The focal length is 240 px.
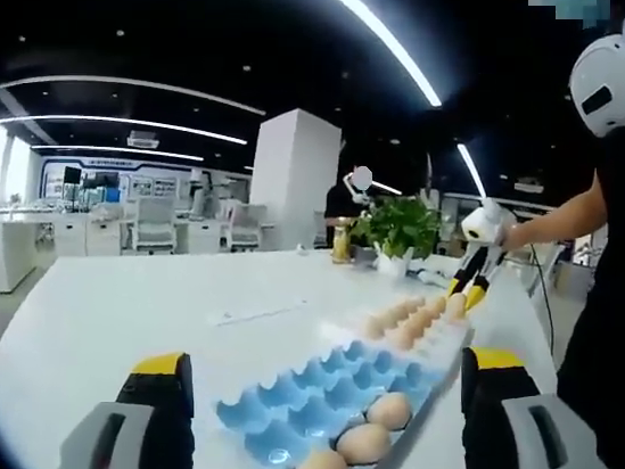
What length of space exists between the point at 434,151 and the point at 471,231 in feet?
14.77

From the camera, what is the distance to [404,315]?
429 mm

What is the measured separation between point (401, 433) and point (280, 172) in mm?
3199

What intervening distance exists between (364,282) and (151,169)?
5625 millimetres

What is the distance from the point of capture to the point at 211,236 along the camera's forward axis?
8.671 ft

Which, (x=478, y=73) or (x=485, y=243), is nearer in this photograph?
(x=485, y=243)

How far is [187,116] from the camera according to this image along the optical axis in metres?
3.89

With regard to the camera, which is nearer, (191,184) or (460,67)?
(460,67)

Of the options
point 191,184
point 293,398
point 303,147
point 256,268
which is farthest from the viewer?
point 191,184

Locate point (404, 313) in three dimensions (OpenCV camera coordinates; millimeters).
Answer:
(182, 156, 434)

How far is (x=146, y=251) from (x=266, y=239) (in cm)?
161.3

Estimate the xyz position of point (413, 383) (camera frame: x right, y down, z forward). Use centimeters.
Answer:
(12.5, 18.4, 23.9)

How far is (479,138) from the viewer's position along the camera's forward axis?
304.6cm

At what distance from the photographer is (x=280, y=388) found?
0.721 feet

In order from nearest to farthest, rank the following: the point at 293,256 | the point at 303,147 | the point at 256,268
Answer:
the point at 256,268 → the point at 293,256 → the point at 303,147

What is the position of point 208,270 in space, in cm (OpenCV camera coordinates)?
(-34.2, 11.6, 73.7)

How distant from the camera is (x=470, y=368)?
0.07 metres

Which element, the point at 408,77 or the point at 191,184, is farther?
the point at 191,184

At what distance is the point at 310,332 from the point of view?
0.41 metres

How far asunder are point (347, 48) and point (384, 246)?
8.056ft

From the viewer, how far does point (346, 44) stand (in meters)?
2.03

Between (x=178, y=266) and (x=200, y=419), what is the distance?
0.64 meters

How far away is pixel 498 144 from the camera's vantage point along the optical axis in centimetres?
295.6
